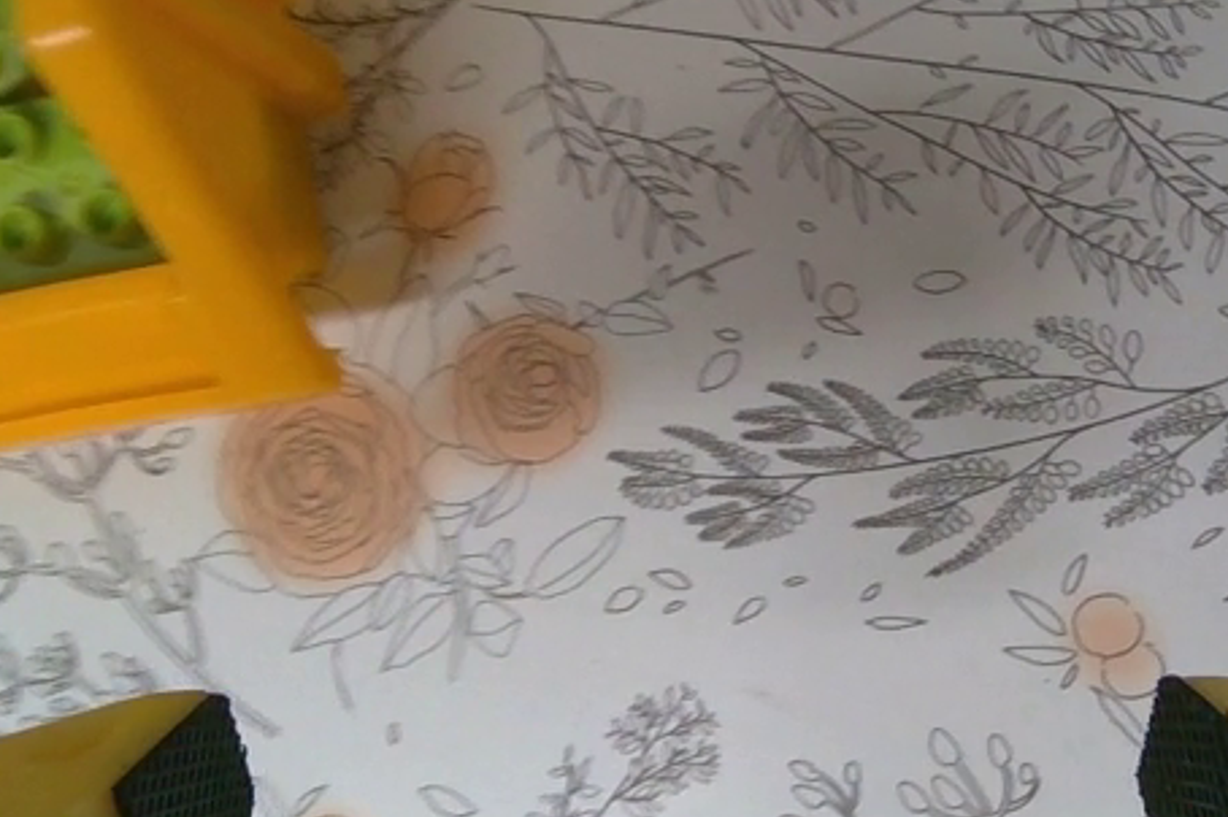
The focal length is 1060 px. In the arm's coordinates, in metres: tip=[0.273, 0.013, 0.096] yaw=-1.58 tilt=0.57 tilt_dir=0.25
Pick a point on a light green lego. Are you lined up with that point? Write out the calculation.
Light green lego: pixel (14, 204)
Going straight down, the gripper lands at: (771, 598)
Offset right in the image ≈ -0.121 m
Offset up in the image ≈ 0.067 m
Image right, in the arm's axes = (cos(yaw), sin(yaw)) = (cos(-1.58), sin(-1.58)) = (-0.009, -1.000)
Image up, in the arm's axes = (-sin(yaw), cos(yaw)) = (1.000, -0.009)
Move = offset right × image right + offset up × image up = -0.121 × (-0.009, -1.000) + 0.067 × (1.000, -0.009) = (0.068, 0.120) m
Target = tip + move = (0.273, 0.013) + (0.068, 0.120) = (0.341, 0.133) m
Length of the move = √(0.068² + 0.120²) = 0.138 m
Lined up (within 0.02 m)? 0.138 ≥ 0.02, so no
